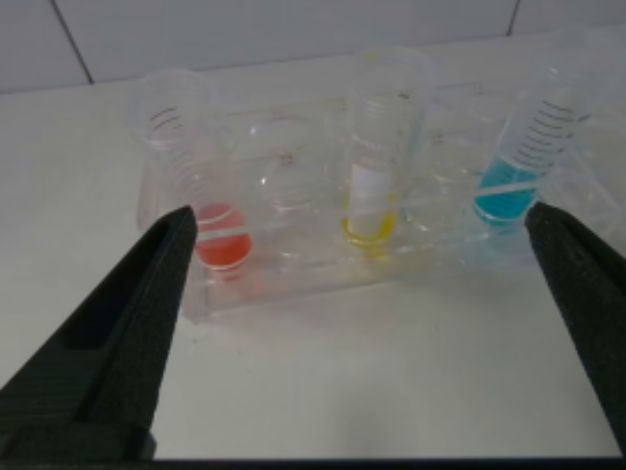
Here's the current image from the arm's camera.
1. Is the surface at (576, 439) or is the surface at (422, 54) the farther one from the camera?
The surface at (422, 54)
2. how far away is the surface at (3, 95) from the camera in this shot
37.5 cm
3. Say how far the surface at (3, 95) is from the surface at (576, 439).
48.5 cm
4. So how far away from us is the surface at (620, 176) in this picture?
28.2 cm
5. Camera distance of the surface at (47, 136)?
33.7 cm
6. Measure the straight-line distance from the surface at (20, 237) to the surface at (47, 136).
10.6 cm
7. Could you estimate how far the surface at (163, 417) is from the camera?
19.9 cm
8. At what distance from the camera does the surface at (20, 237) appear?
27.2 cm
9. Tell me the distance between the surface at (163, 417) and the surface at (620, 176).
32.1 cm
